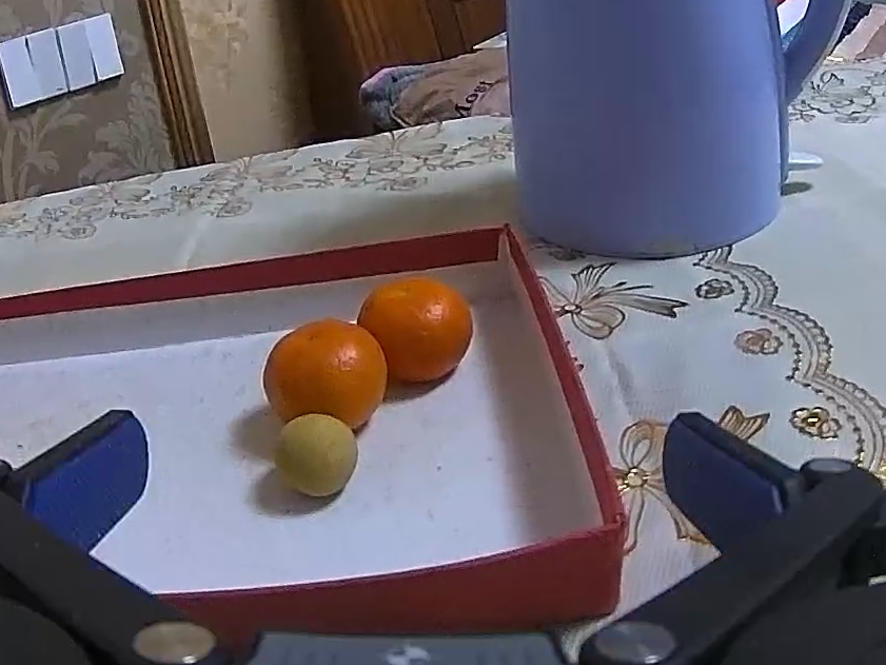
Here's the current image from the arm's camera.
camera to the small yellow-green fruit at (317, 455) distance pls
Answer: about 23.7 cm
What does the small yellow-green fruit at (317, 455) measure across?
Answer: about 2.7 cm
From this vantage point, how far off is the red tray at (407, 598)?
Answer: about 17.2 cm
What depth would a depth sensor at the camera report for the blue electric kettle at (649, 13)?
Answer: about 34.7 cm
